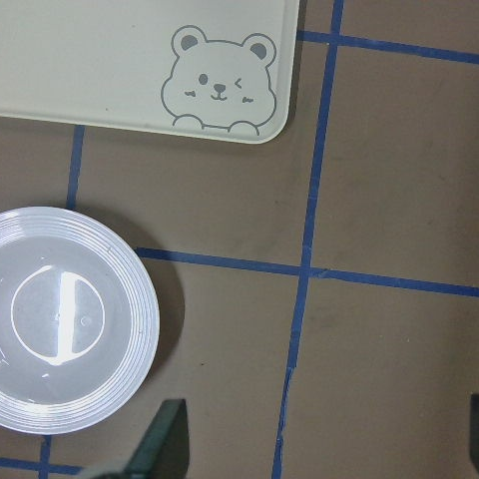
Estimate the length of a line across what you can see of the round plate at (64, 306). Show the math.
Physical size ≈ 22.1 cm
Edge pixels: (64, 210), (64, 432)
Size in pixels = 432 - 210 = 222 px
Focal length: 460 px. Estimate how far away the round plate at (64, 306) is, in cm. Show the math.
Distance from the camera = focal length × physical size / size in pixels = 460 × 22.1 / 222 = 45.8 cm
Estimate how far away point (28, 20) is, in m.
0.462
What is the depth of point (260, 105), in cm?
47.2
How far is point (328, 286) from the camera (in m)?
0.486
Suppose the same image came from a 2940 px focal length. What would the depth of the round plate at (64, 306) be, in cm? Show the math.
Distance from the camera = focal length × physical size / size in pixels = 2940 × 22.1 / 222 = 292.7 cm
